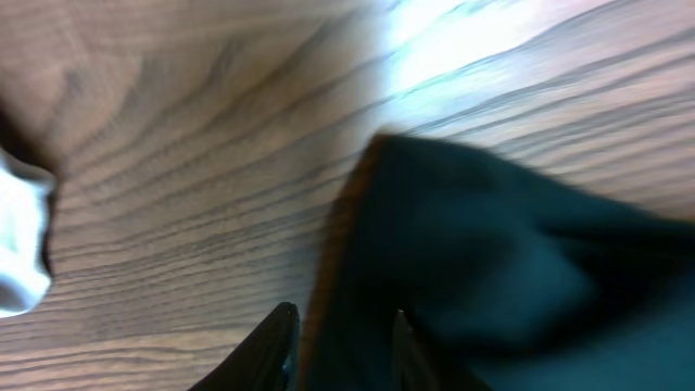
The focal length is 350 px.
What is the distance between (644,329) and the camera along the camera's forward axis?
0.527 feet

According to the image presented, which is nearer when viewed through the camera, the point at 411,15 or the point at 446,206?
the point at 411,15

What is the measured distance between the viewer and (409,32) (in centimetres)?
12.3

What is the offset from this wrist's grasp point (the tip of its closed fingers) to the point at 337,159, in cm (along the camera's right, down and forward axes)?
(-0.4, -4.8, 4.4)

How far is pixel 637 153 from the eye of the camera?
13.9 centimetres

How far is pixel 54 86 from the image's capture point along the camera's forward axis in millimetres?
130

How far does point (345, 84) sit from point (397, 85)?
0.063 ft

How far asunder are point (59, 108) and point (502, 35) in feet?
0.544

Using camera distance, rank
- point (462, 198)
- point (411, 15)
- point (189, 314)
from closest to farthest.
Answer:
1. point (411, 15)
2. point (462, 198)
3. point (189, 314)

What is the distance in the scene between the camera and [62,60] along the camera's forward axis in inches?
4.98

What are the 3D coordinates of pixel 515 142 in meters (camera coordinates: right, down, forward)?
(0.065, -0.021, 0.137)

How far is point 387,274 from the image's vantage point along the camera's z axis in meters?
0.158

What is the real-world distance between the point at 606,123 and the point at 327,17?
4.43 inches

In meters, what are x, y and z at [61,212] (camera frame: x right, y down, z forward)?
(-0.122, 0.007, 0.148)

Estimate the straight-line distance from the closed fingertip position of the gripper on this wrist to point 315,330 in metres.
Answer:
0.082

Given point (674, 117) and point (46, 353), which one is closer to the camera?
point (674, 117)

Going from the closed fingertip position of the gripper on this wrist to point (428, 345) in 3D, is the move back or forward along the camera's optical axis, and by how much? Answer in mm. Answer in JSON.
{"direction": "back", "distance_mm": 26}

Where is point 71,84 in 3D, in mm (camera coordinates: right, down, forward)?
(-103, -42, 129)

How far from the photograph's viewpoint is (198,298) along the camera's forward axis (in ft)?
0.536

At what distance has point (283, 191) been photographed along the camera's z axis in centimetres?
14.5

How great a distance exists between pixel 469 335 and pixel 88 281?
0.587 feet

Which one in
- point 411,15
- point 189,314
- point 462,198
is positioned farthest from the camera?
point 189,314

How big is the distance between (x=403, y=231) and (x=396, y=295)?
32 mm

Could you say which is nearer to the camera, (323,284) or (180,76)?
(180,76)

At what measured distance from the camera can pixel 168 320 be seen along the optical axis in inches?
6.61

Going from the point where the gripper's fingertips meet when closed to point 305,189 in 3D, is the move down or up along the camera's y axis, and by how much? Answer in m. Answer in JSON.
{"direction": "up", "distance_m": 0.037}

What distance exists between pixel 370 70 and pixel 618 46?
0.089 metres
